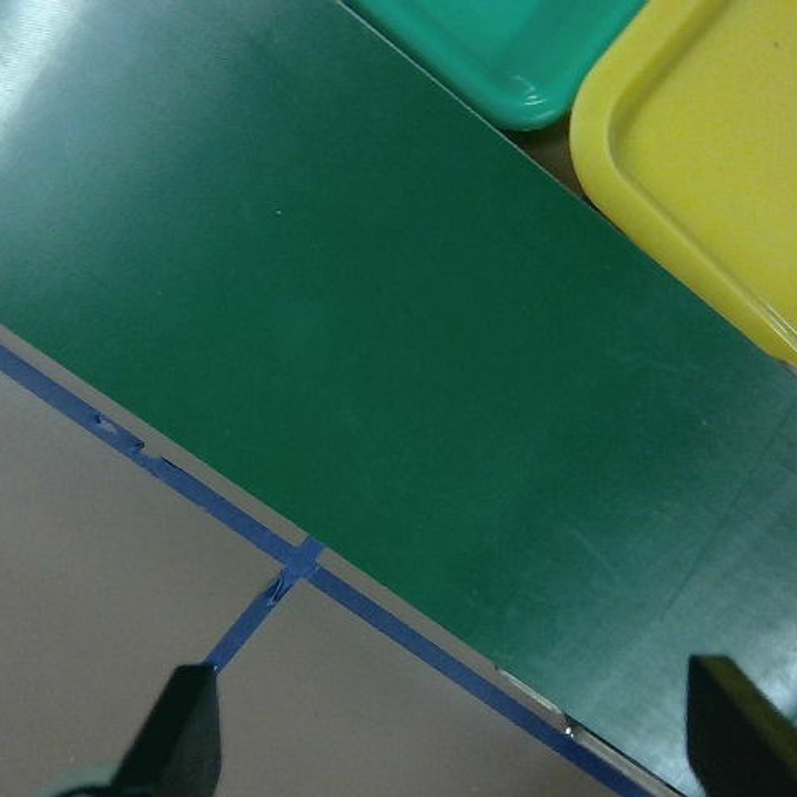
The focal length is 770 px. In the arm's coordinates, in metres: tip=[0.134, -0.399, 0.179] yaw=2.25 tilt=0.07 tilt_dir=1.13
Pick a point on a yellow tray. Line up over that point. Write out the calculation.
Yellow tray: at (746, 132)
Going straight down, the gripper lands at: (414, 505)
Offset right in the picture ≈ 0.141 m
Offset up in the picture ≈ 0.134 m
Picture right, in the arm's axes = (cos(yaw), sin(yaw)) = (cos(2.25), sin(2.25)) = (-0.628, 0.778)
Picture up, in the arm's axes = (-sin(yaw), cos(yaw)) = (-0.778, -0.628)
Move = offset right × picture right + offset up × picture up = 0.141 × (-0.628, 0.778) + 0.134 × (-0.778, -0.628) = (-0.193, 0.026) m
New position = tip + move = (0.134, -0.399) + (-0.193, 0.026) = (-0.059, -0.373) m
Length of the move = √((-0.193)² + 0.026²) = 0.195 m
Already lined up (within 0.02 m)? 0.195 ≥ 0.02, so no
